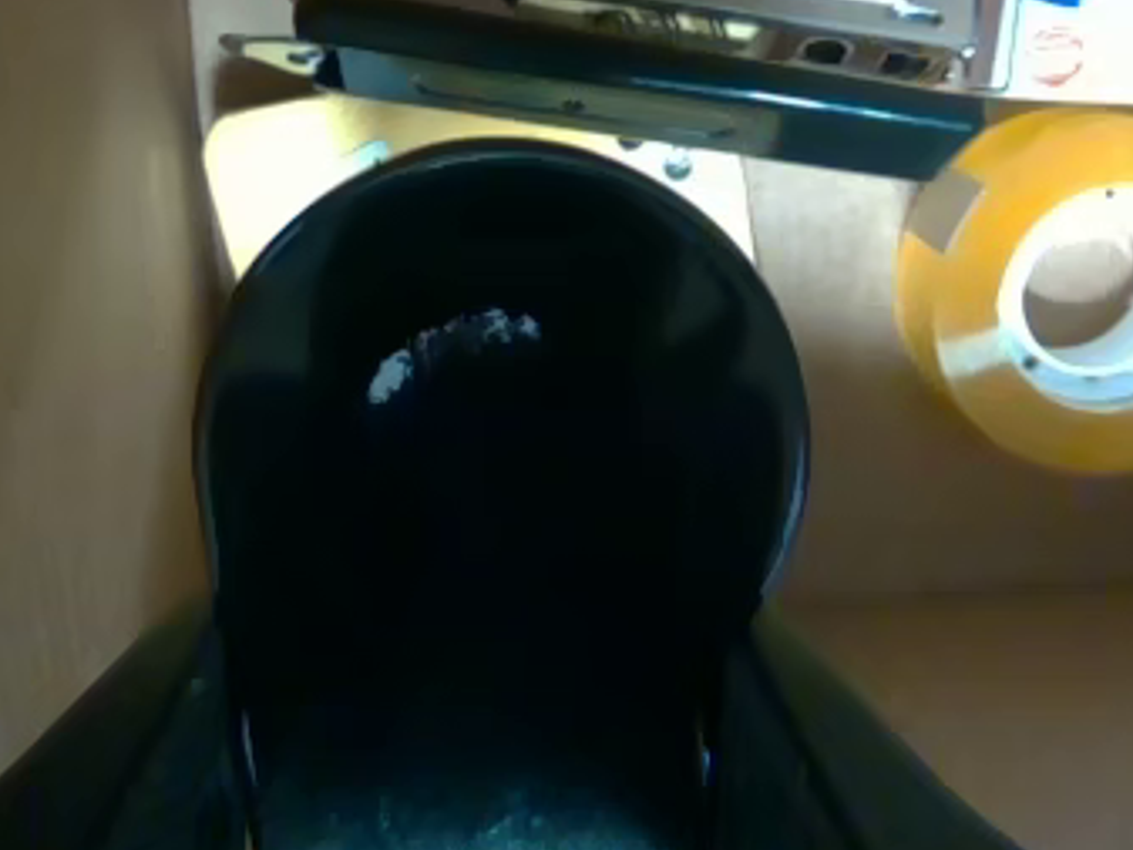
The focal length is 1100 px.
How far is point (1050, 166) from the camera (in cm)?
15.8
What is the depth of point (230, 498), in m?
0.083
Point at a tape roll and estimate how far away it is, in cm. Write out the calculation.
Location: (1101, 408)
Edges: (1102, 112), (1102, 472)
Span in pixels = 472 - 112 = 360 px
Real span ~ 5.7 cm
Depth = focal length * real span / span in pixels = 1100 * 5.7 / 360 = 17.4 cm
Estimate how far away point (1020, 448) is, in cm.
17.1
